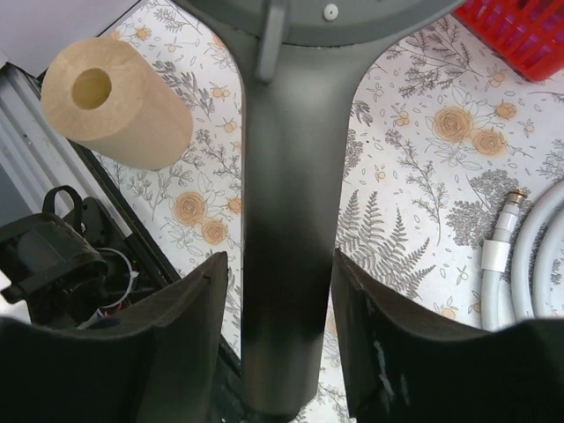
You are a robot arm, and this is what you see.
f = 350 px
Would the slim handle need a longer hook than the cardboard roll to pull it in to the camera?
no
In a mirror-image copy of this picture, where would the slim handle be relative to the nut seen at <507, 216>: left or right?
right
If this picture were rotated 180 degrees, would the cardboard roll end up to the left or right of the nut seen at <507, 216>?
right
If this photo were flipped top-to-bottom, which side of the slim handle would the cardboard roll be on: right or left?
left
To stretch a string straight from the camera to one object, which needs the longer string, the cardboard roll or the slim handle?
the cardboard roll
